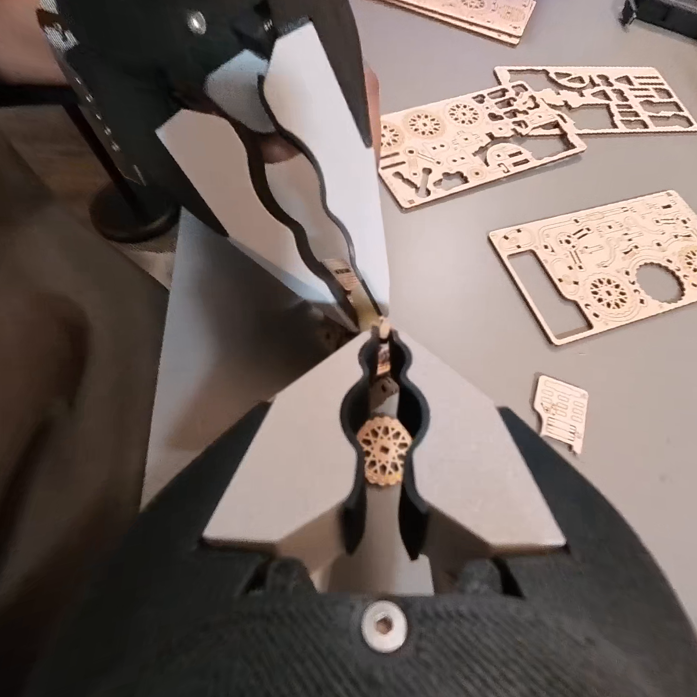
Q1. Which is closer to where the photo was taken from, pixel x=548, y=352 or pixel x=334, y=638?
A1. pixel x=334, y=638

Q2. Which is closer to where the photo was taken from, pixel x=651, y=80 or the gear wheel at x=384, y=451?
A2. gear wheel at x=384, y=451

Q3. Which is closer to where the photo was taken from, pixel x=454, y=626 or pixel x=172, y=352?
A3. pixel x=454, y=626

